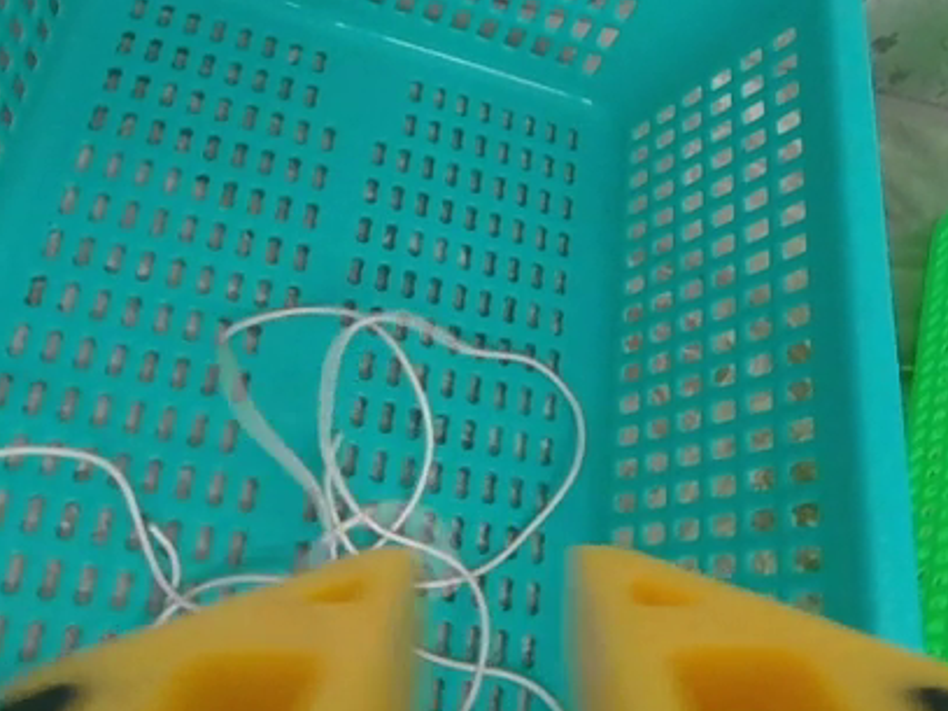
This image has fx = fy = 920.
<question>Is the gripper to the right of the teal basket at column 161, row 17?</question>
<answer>yes</answer>
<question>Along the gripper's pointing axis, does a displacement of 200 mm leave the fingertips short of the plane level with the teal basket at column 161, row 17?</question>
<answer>yes</answer>
